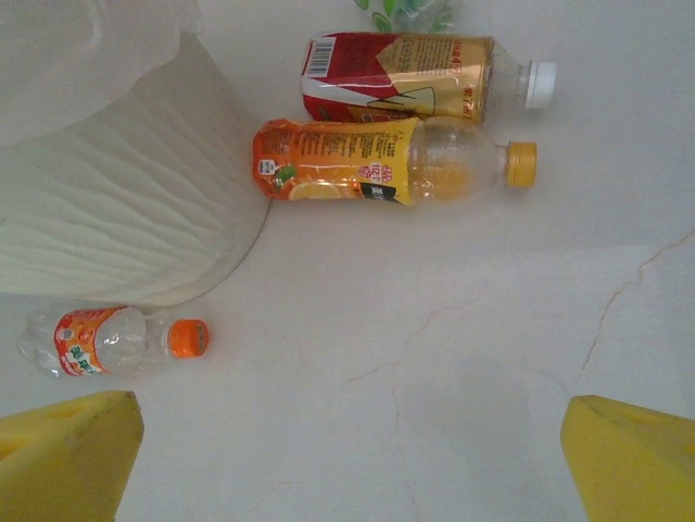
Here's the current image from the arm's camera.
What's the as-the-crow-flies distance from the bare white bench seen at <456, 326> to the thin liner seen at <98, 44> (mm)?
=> 260
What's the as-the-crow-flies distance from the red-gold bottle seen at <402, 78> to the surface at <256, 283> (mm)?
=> 197
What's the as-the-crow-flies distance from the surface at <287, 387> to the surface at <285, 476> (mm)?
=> 64
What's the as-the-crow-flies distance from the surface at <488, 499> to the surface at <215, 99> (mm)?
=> 318
